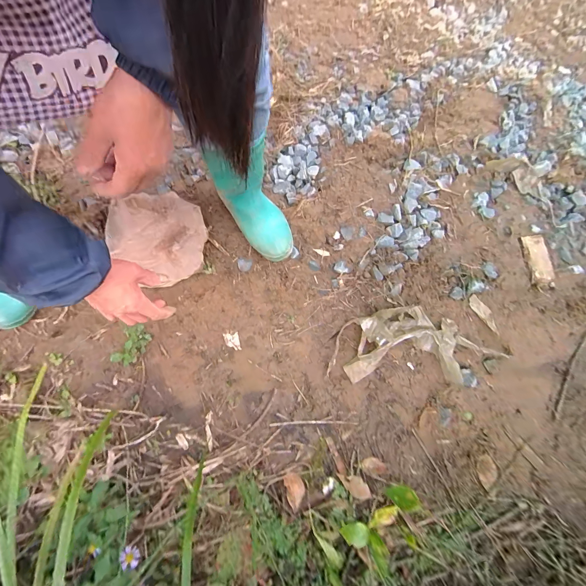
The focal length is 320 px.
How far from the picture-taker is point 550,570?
56.6cm

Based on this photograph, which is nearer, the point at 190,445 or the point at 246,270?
the point at 190,445

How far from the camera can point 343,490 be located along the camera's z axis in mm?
576

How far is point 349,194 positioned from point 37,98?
586 millimetres

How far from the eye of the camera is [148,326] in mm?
666

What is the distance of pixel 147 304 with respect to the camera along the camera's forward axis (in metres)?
0.44

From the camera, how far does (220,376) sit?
0.65 metres

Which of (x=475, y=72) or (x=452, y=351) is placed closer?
(x=452, y=351)

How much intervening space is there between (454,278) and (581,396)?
14.51 inches

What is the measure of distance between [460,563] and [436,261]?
0.57m

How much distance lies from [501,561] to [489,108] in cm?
109.3

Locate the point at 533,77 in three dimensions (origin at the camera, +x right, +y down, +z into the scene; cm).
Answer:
(73.4, -65.9, 98.5)

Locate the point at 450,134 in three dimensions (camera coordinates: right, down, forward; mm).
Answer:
(421, -425, 866)

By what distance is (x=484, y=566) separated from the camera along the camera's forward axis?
0.57 metres

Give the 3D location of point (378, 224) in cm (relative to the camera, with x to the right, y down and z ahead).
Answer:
(19.5, -15.6, 73.9)

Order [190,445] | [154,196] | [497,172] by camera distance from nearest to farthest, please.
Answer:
[190,445] → [154,196] → [497,172]

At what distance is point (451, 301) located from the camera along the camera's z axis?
733 mm

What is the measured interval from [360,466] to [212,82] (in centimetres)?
63.9

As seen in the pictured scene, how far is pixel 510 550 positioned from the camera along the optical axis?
581mm

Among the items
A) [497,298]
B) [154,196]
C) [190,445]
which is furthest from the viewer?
[497,298]

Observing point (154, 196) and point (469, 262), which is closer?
point (154, 196)

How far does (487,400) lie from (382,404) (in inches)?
8.98

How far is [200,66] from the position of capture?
0.432 feet
